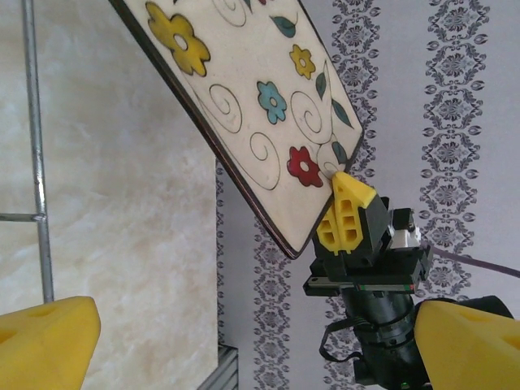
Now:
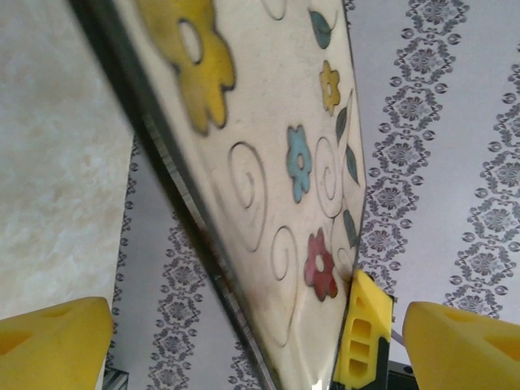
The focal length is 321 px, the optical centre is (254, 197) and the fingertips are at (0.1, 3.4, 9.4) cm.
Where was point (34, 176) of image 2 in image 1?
[153, 171]
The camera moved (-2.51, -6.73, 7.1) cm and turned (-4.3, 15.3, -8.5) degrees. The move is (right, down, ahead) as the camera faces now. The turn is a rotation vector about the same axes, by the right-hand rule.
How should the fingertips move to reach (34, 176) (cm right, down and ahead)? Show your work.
In image 1: (153, 171)
Lens distortion: small
Corrected for the turn = (153, 171) rotated by (4.3, -15.3, 8.5) degrees = (54, 118)
Shift in y = 118 − 176 = -58 px
Pixels from centre = 118 − 197 = -79 px
Depth = (focal length × move down − pixels from centre × move ahead) / shift = (321 × (-6.73) − (-79) × 7.1) / (-58) = (-2160.33 − (-560.9)) / (-58) = -1599.43 / (-58) = 27.6 cm
Right of the camera ≈ -19.2 cm
Down from the camera ≈ -1.8 cm
Offset = (right, down, depth) − fingertips = (-19.2, -1.8, 27.6) − (0.1, 3.4, 9.4) = (-19.3, -5.2, 18.2) cm
Between the fingers? no
